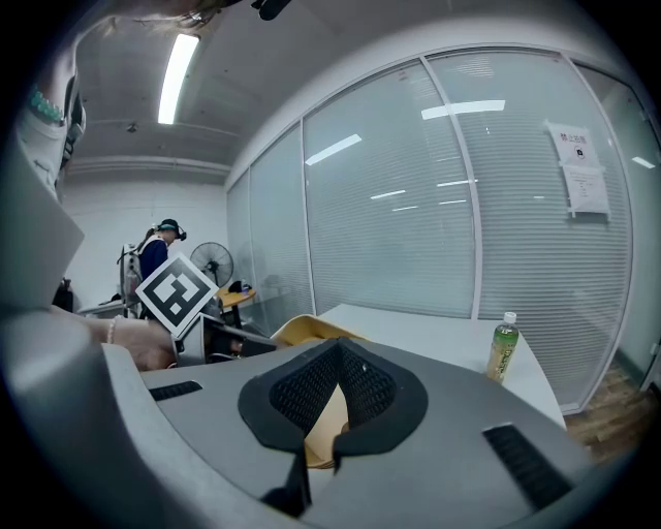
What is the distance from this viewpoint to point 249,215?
6.001 feet

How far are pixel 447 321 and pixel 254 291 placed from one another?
1705mm

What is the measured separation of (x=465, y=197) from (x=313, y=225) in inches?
38.55

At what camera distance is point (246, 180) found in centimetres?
184.3

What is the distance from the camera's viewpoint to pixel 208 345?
0.375 ft

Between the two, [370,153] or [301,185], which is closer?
[370,153]

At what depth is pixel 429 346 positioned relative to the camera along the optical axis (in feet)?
1.619

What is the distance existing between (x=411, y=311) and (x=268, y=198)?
166.1cm

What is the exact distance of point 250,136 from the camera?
1.723m

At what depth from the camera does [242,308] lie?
95.69 inches

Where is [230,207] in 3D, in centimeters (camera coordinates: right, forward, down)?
(-179.0, 228.1, -94.0)

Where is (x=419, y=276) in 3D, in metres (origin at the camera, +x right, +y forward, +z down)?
(0.442, 0.762, 0.074)

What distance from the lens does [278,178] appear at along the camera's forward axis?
4.533 feet

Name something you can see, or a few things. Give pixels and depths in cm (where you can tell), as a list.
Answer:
- tray (301,332)
- fan (212,259): 214.4 cm

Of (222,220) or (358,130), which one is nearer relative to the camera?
(358,130)

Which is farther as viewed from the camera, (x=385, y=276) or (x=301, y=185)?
(x=301, y=185)

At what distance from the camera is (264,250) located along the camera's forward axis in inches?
65.16

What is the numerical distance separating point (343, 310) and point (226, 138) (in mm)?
3519
